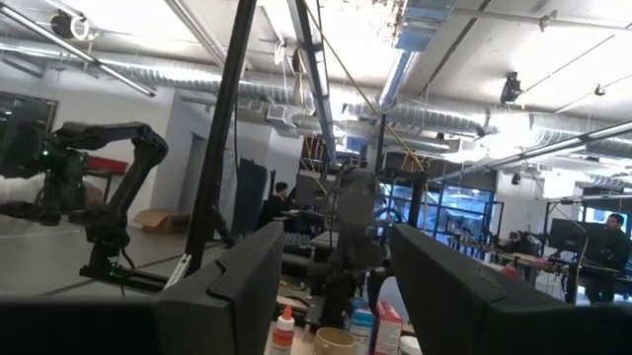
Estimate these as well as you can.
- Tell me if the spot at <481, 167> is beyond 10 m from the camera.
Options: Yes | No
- No
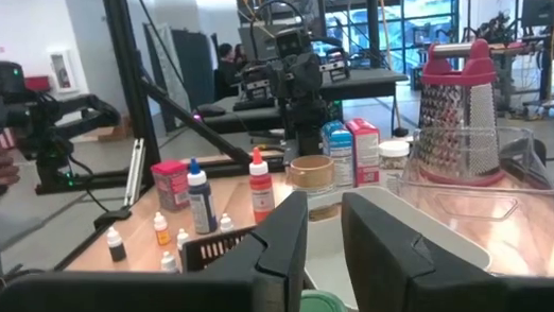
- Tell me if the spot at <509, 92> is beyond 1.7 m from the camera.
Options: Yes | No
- Yes
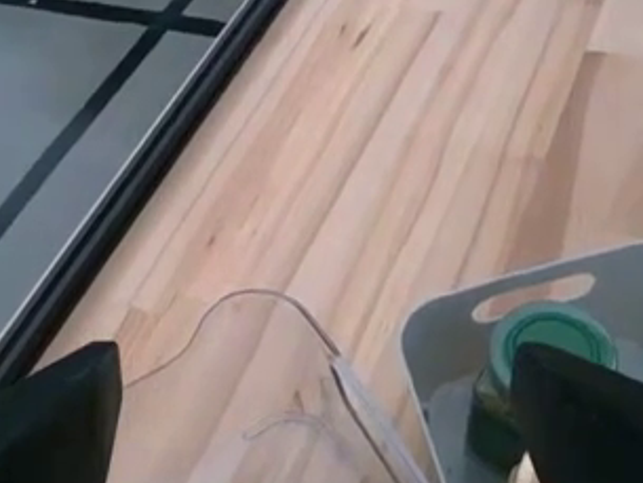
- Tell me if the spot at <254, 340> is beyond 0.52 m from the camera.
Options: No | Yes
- No
